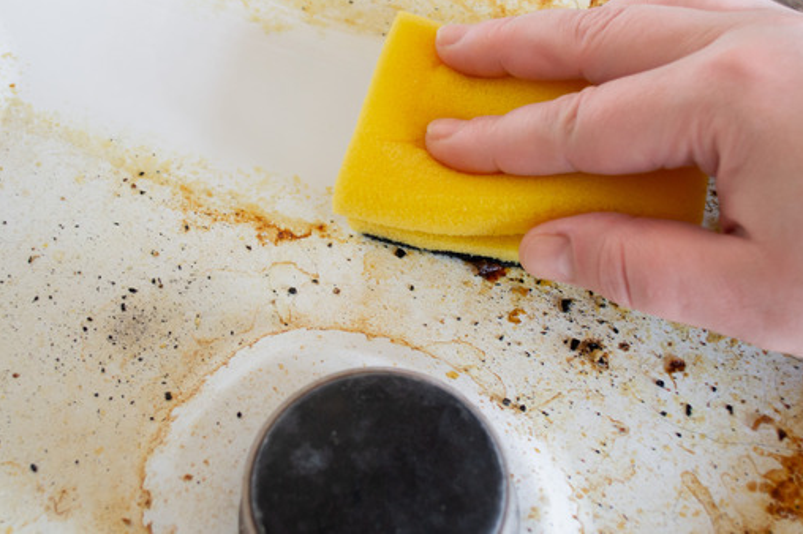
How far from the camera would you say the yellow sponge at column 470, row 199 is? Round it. About 24 cm
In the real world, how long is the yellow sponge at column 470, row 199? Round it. About 9 cm
